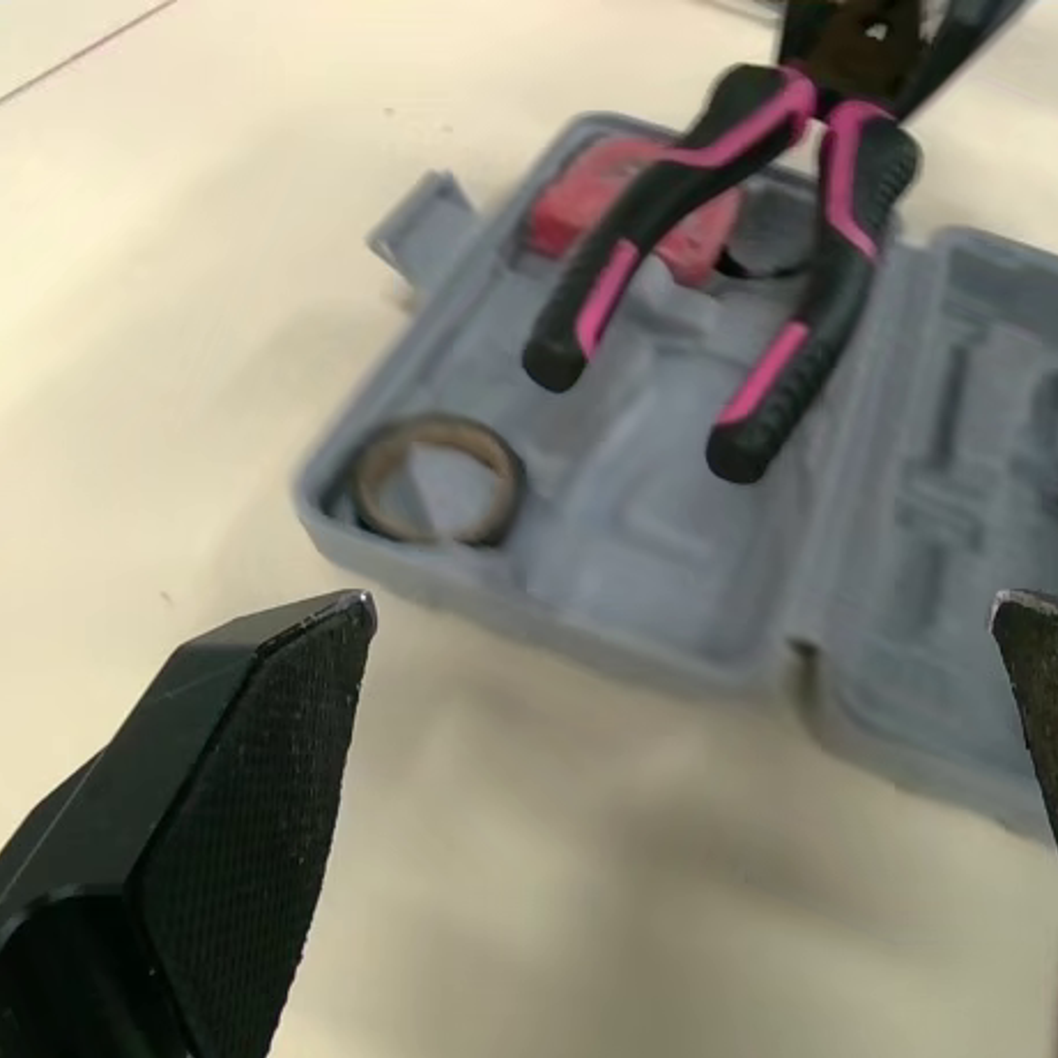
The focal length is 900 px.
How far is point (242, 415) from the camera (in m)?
0.242
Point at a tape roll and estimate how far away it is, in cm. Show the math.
Pixel: (382, 454)
Opposite edges: (350, 476), (525, 483)
Apparent span = √((525 − 350)² + (483 − 476)²) = 175 px
Actual span ≈ 4.2 cm
Depth = focal length × actual span ÷ apparent span = 900 × 4.2 ÷ 175 = 21.6 cm
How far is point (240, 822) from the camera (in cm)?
6.7
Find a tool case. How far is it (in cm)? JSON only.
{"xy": [854, 569], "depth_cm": 21.4}
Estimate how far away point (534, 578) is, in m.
0.214
